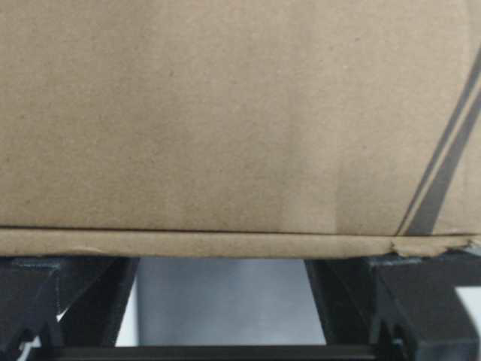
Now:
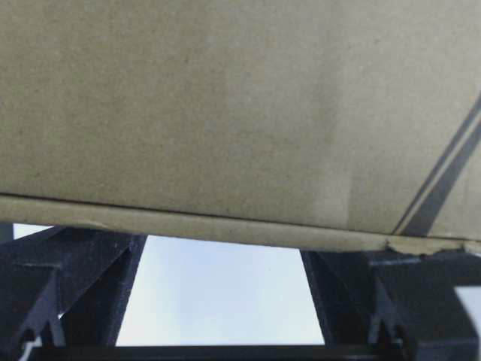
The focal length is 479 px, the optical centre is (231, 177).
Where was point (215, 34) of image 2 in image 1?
out of view
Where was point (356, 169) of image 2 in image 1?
moved
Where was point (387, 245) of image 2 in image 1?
moved
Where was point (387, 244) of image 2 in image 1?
moved
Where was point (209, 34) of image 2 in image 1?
out of view
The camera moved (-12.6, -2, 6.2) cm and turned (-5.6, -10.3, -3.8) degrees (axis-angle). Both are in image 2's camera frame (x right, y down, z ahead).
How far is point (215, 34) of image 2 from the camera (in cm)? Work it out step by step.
Match in image 1: out of view, so can't triangulate
Estimated depth ≈ 8.3 cm
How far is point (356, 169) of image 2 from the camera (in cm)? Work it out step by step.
Match in image 1: it moved, so can't triangulate
Estimated depth ≈ 9.3 cm
